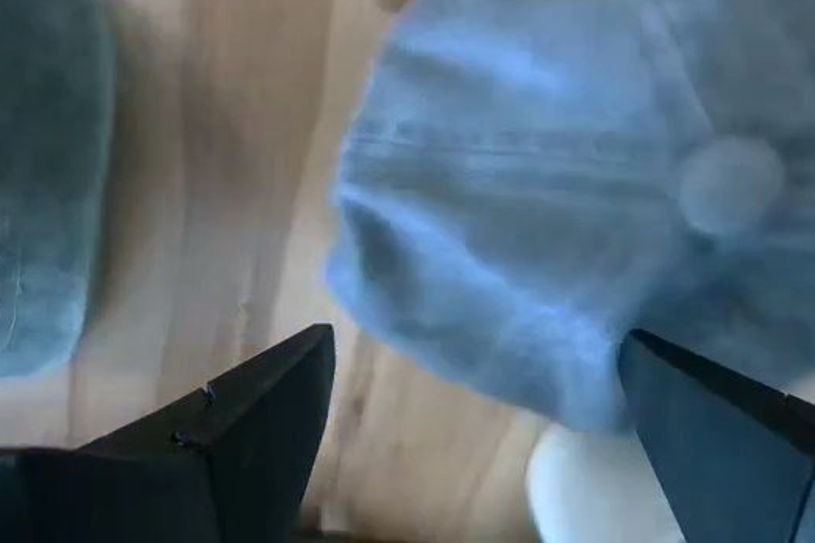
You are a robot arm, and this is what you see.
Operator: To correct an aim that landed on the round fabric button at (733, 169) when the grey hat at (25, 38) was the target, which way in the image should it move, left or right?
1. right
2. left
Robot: 2
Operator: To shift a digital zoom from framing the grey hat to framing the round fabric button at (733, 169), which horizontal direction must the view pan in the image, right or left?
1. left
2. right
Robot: 2
